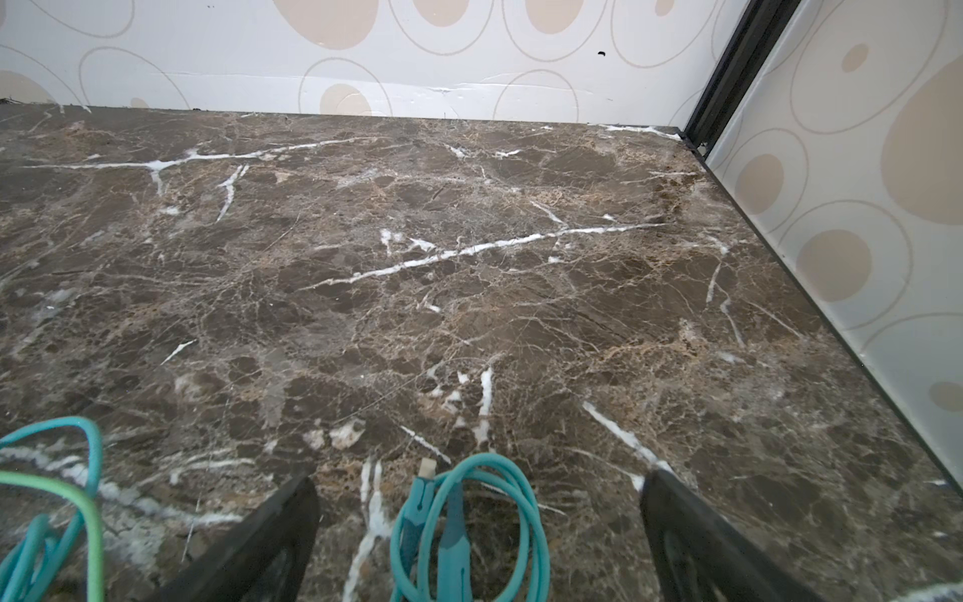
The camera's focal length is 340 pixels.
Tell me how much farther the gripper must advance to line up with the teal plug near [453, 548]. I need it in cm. 1.1 cm.
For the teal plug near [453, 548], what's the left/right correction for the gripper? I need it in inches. Left 0.4 in.
